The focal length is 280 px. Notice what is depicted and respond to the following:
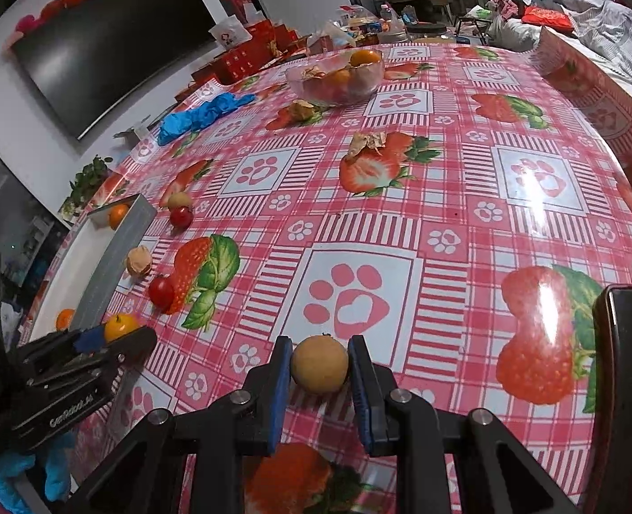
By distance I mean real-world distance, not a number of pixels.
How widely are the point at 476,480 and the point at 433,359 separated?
0.08 meters

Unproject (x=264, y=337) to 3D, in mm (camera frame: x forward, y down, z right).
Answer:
(152, 46, -30)

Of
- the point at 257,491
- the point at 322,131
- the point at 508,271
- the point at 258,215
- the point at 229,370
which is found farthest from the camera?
the point at 322,131

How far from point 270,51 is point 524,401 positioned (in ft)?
9.35

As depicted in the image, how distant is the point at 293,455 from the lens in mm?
106

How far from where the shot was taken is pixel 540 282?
113 millimetres

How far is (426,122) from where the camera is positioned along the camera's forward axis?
0.23 metres

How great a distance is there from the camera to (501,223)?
142 millimetres

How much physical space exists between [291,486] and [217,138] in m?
0.42

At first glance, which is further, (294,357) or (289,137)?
(289,137)

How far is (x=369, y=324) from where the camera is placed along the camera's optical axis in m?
0.14

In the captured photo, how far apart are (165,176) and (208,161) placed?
0.324ft

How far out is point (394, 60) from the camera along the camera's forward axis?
37.1 cm

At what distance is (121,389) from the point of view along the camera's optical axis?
0.539ft

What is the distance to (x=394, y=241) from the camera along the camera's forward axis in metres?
0.16

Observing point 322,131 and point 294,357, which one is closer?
point 294,357

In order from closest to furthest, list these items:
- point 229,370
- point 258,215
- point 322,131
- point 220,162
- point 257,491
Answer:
point 257,491
point 229,370
point 258,215
point 322,131
point 220,162

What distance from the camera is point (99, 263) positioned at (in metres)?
0.23

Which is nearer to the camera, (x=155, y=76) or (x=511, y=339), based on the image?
(x=511, y=339)

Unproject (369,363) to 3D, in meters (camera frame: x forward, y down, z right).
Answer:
(0.091, 0.038, 0.019)

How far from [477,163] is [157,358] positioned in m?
0.28

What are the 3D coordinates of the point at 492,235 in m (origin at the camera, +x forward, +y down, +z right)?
(0.140, -0.014, 0.106)

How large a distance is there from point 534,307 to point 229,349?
177 millimetres
